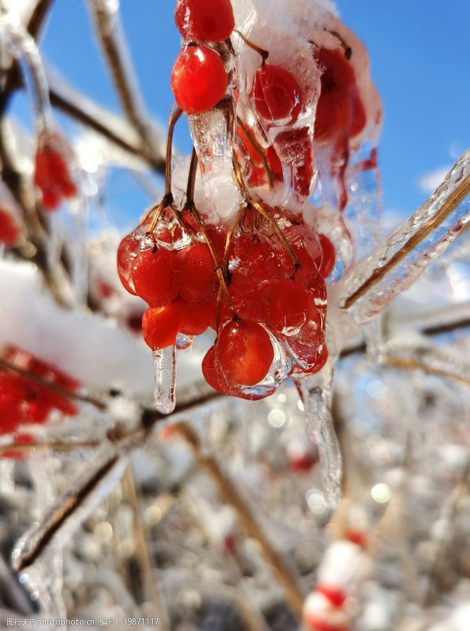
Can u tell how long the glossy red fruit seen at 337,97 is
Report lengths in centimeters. Approximately 1.4 centimetres.
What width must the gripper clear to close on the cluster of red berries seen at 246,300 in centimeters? Approximately 3.3 centimetres.
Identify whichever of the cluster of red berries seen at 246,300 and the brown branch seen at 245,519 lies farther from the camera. The brown branch.
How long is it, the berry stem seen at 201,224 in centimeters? Approximately 2.4 centimetres.
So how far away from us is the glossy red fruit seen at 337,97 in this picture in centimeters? Approximately 9.4 centimetres.
